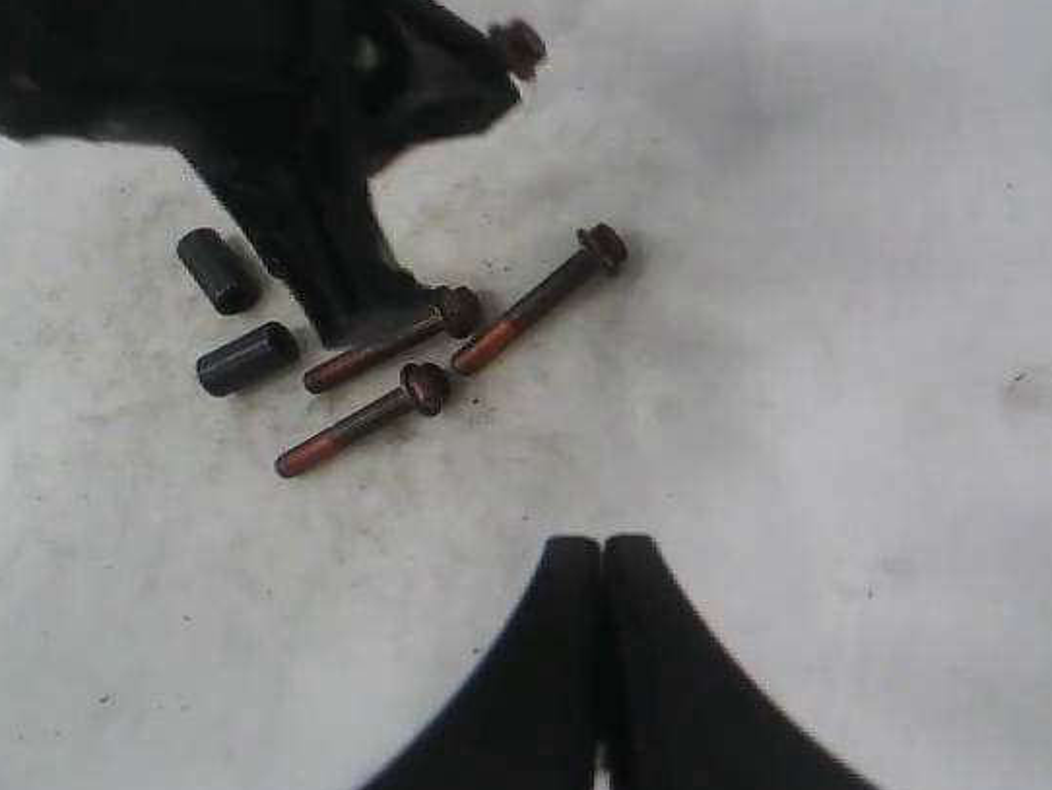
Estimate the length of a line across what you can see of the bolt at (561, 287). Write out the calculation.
True size ≈ 7.1 cm
Opposite edges: (477, 372), (616, 233)
Size in pixels = √((616 − 477)² + (372 − 233)²) = 197 px
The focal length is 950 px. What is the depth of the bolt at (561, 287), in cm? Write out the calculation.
Depth = focal length × true size ÷ size in pixels = 950 × 7.1 ÷ 197 = 34.2 cm
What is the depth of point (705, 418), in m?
0.31
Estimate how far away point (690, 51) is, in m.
0.34
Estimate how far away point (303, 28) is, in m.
0.19
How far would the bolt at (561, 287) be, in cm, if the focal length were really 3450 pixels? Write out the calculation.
Depth = focal length × true size ÷ size in pixels = 3450 × 7.1 ÷ 197 = 124.3 cm
